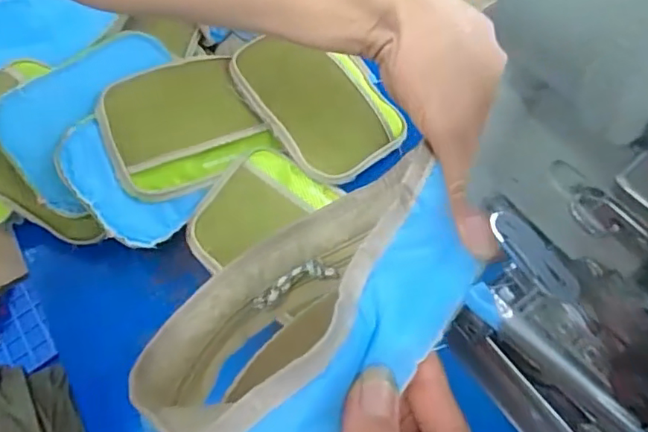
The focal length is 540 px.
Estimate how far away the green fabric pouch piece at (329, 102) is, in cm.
59.0
